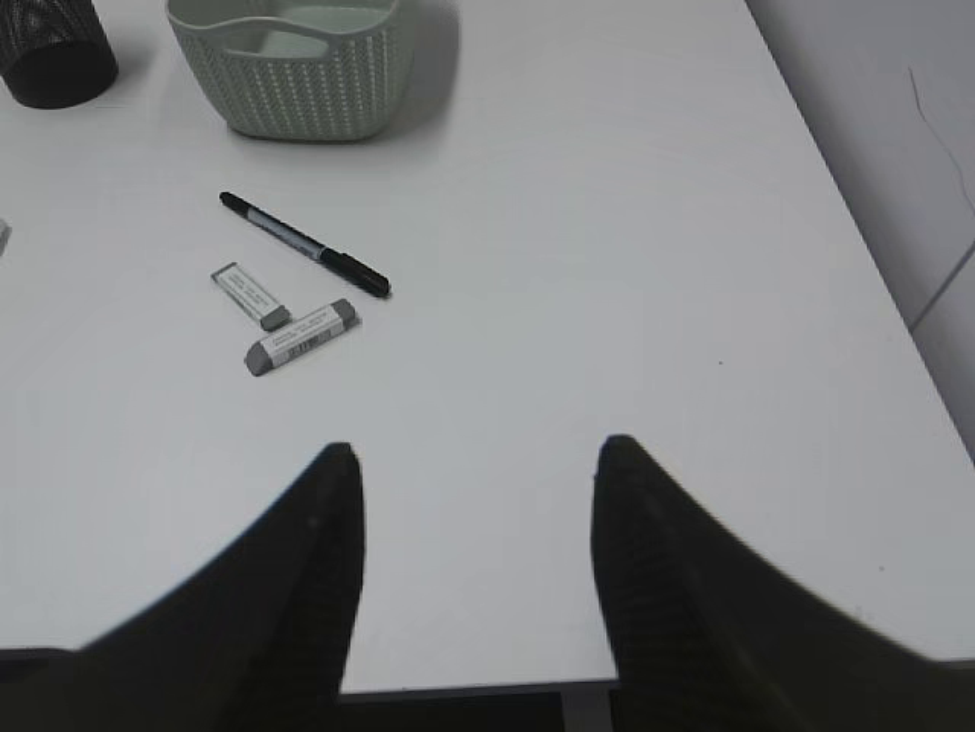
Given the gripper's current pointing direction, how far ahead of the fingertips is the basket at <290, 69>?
about 0.399 m

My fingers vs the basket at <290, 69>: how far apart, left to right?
left 0.112 m

